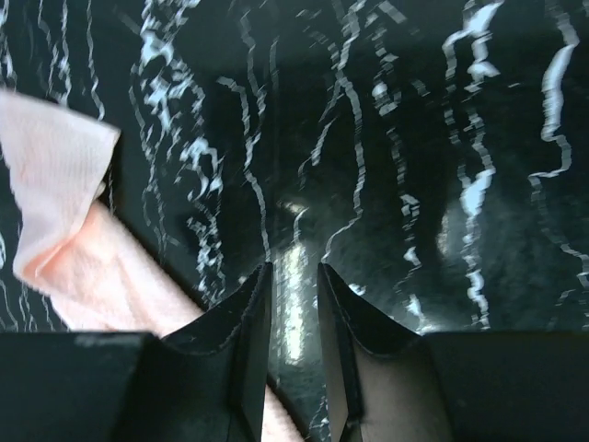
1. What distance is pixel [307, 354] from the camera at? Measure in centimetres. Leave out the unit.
26.4
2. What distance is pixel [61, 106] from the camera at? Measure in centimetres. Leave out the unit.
30.5
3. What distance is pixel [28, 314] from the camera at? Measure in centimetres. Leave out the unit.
35.9
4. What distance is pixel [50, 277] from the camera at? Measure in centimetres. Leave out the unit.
30.7
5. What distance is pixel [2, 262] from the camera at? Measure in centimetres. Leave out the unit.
36.0
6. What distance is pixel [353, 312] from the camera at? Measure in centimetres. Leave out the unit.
9.2
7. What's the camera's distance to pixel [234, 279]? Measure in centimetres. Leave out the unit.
27.5
